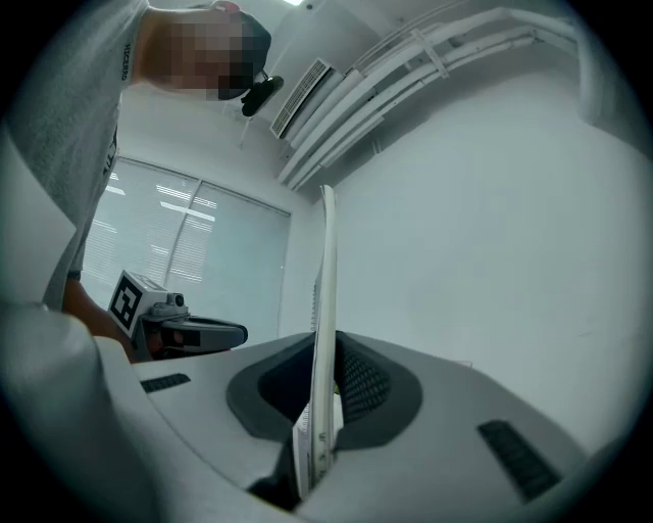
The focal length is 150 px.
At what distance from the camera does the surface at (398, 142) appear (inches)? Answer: about 41.7 in
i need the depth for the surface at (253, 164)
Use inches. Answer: about 60.5 in
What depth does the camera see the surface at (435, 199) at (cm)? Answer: about 77.9 cm
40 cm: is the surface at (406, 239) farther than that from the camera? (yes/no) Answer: yes
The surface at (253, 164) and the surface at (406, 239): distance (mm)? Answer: about 1769 mm
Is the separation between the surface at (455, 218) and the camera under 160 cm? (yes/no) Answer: yes
